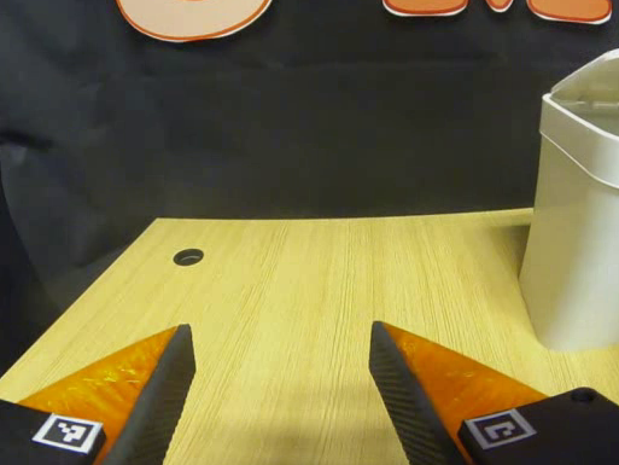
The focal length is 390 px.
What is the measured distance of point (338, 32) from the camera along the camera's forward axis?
0.460 metres

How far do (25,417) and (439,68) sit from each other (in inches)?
22.84

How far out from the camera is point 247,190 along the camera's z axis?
672 mm

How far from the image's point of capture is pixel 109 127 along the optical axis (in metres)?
0.599

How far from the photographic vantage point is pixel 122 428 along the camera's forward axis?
82mm

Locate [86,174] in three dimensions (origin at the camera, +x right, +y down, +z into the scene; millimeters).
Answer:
(-423, -110, 639)

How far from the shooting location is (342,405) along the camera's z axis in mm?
381

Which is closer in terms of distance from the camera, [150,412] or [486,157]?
[150,412]

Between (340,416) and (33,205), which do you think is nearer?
(340,416)

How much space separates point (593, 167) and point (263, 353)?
422 mm

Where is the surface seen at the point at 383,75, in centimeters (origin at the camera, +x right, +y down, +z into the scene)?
(10.9, -24.9, 50.1)

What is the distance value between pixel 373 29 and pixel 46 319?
2.822ft

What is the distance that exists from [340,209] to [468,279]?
0.874 feet

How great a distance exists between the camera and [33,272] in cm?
63.5

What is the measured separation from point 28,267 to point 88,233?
0.156 metres

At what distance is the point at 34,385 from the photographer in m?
0.373

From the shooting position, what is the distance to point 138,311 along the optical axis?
0.530 metres

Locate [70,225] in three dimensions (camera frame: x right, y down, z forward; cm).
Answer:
(-47.1, 0.3, 66.6)

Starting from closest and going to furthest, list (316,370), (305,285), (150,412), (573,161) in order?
(150,412)
(573,161)
(316,370)
(305,285)

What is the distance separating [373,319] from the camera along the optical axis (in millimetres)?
496

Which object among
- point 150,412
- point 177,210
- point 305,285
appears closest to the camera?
point 150,412

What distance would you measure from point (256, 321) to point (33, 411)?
1.453ft

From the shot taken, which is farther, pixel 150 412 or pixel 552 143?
pixel 552 143
